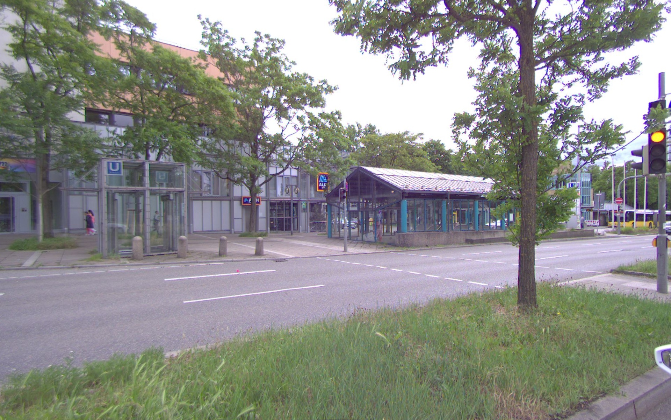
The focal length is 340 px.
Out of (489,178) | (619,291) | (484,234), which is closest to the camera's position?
(489,178)

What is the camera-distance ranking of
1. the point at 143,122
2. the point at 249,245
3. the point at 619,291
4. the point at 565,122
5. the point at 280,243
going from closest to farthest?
the point at 565,122, the point at 619,291, the point at 143,122, the point at 249,245, the point at 280,243

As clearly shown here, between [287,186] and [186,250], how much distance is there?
1435cm

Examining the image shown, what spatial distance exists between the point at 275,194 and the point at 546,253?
23331 mm

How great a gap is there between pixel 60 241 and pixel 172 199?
564cm

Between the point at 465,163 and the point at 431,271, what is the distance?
5054mm

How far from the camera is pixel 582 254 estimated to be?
13.3 m

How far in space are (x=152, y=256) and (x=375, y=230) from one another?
41.1 feet

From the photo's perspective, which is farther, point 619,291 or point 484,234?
point 484,234

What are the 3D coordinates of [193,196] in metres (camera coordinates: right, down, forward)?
(-11.64, -1.26, 27.61)

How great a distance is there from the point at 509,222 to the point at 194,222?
2696 cm

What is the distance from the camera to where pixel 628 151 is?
23.7 ft

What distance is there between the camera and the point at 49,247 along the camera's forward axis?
47.8 ft

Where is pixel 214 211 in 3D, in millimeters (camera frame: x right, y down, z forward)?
(-10306, -107, 28689)

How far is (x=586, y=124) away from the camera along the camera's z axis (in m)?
4.49

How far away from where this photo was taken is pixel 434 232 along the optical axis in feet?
65.9

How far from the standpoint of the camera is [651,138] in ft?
22.5

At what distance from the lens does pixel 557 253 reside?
13717 millimetres

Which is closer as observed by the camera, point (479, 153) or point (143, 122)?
point (479, 153)

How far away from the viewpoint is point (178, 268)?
33.5ft

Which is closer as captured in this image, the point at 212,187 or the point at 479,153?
the point at 479,153

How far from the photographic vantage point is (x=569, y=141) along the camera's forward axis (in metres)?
4.84

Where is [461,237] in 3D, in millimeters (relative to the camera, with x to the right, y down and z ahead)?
(7808, 1512, 21822)
